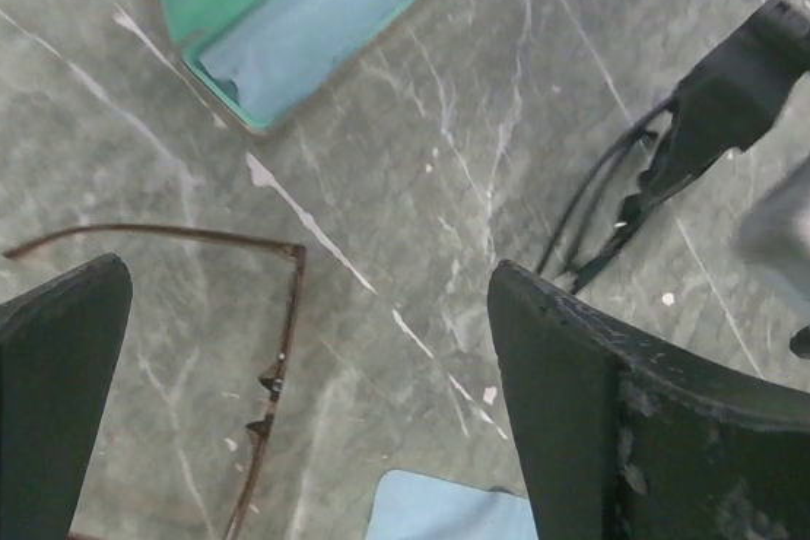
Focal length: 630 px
| measured fingertip distance to the open green case at pixel (307, 0) | 0.246 metres |
